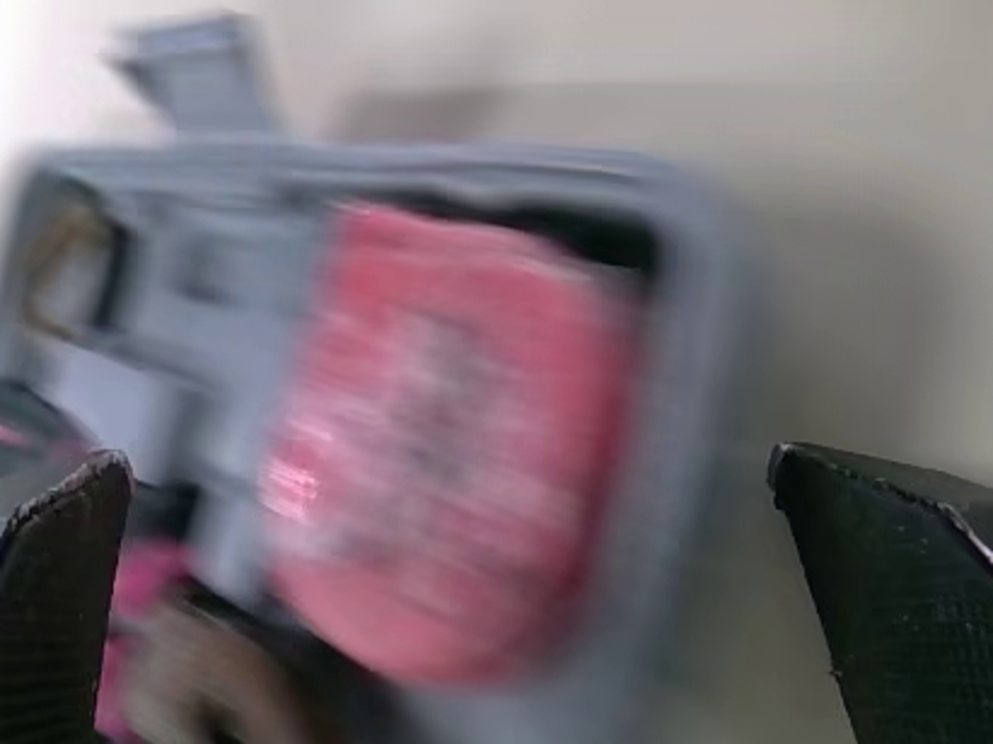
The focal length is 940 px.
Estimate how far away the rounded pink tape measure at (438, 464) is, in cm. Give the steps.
Real size ≈ 5.1 cm
Endpoints: (381, 671), (504, 229)
Size in pixels = √((504 − 381)² + (671 − 229)²) = 459 px
Distance = focal length × real size ÷ size in pixels = 940 × 5.1 ÷ 459 = 10.4 cm
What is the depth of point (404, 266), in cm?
11.4
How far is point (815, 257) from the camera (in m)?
0.093
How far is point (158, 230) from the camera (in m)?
0.187
